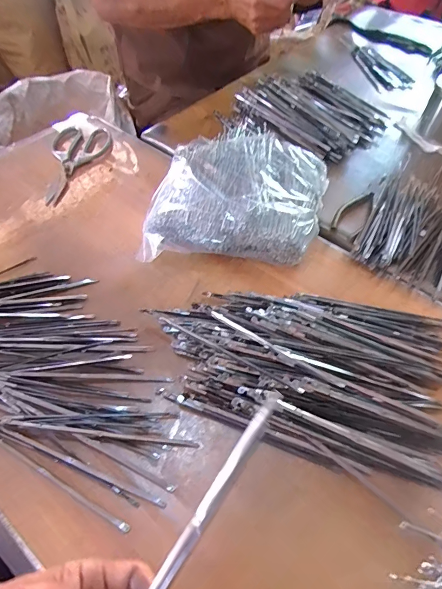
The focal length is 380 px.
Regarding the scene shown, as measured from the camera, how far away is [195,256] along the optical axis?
0.495 metres

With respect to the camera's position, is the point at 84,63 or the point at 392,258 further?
the point at 84,63

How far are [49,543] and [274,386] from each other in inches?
9.16

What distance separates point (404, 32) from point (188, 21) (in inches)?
27.68

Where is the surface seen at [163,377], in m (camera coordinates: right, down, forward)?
(-0.060, 0.087, 0.397)

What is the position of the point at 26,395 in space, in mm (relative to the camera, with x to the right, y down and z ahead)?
(-190, 99, 370)

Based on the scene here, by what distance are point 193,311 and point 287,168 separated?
245 mm

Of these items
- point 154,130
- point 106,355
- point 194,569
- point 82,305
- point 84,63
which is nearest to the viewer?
point 194,569

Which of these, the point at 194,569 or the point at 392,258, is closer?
the point at 194,569

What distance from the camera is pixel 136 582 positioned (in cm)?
24.5

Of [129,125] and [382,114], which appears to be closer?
[382,114]

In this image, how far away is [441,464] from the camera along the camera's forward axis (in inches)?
13.68

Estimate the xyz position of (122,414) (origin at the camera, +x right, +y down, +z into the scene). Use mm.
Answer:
(-96, 118, 370)

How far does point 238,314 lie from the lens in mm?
413

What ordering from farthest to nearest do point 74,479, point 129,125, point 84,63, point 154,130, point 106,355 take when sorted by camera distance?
1. point 84,63
2. point 129,125
3. point 154,130
4. point 106,355
5. point 74,479

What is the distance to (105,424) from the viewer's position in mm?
361

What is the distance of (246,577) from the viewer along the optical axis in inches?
11.88

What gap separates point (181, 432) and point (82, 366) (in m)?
0.124

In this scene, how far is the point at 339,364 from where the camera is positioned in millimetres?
387

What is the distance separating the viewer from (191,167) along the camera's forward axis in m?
0.538

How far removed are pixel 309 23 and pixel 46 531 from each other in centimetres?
184.1

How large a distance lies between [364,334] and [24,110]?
34.76 inches

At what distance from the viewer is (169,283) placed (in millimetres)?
472
